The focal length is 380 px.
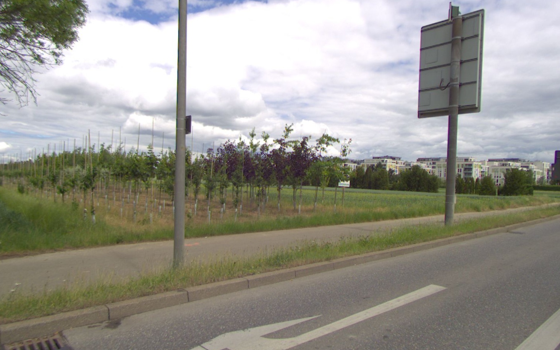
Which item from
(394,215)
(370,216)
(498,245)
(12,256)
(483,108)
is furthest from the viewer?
(394,215)

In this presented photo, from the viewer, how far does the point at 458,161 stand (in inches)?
560

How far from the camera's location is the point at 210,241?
12186 millimetres

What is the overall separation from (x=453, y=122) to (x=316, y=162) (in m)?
13.0

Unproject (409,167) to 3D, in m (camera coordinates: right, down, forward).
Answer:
(25.07, -1.38, 76.32)

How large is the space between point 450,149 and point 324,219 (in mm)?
6841

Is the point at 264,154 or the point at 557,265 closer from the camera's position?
the point at 557,265

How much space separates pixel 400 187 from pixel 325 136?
54.3 metres

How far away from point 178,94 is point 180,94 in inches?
1.7

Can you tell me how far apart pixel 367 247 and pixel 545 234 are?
7609mm

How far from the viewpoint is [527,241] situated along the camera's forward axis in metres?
11.0

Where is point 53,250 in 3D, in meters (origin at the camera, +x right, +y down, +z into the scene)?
(-5.96, 1.93, 9.48)

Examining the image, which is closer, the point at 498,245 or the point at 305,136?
the point at 498,245

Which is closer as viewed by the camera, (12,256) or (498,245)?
(12,256)

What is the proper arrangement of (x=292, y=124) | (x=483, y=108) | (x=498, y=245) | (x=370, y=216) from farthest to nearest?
(x=292, y=124)
(x=370, y=216)
(x=483, y=108)
(x=498, y=245)

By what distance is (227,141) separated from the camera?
96.5ft

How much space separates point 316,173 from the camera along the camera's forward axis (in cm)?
2664

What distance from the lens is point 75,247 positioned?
33.3 feet

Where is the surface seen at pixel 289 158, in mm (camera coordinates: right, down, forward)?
(545, -1015, 24505)

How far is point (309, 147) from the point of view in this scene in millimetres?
25056

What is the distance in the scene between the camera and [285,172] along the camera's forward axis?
2614 centimetres

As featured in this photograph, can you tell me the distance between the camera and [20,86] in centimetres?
943

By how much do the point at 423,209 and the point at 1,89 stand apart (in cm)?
2498
